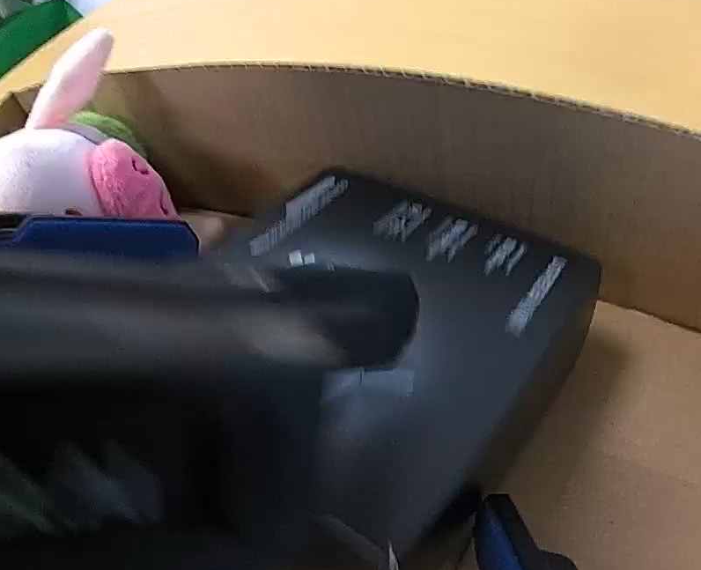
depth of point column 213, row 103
19.8cm
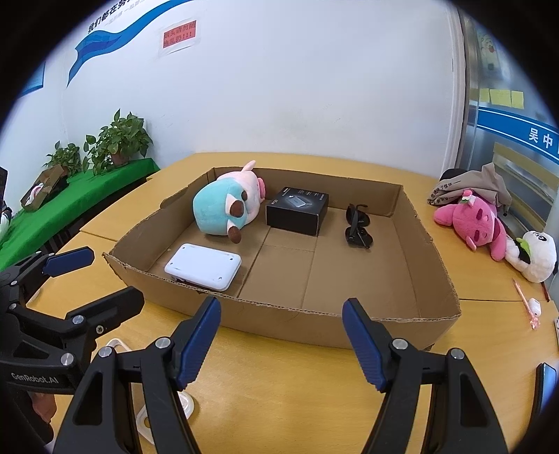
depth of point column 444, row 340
20.5cm
